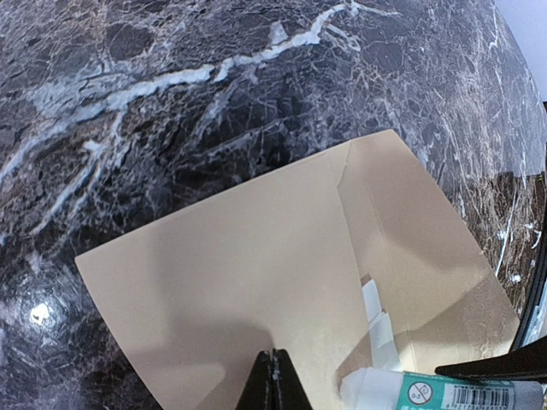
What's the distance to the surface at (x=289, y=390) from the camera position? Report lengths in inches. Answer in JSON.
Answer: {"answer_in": 2.6}
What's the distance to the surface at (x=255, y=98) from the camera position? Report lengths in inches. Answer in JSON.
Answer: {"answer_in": 4.0}
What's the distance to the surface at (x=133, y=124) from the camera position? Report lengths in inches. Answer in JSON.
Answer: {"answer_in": 3.3}
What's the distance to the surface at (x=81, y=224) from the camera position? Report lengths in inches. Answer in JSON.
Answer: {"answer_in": 3.0}
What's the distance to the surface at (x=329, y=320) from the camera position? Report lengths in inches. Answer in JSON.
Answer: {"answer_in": 4.1}
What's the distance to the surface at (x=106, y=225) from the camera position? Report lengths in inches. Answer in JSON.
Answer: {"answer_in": 3.1}
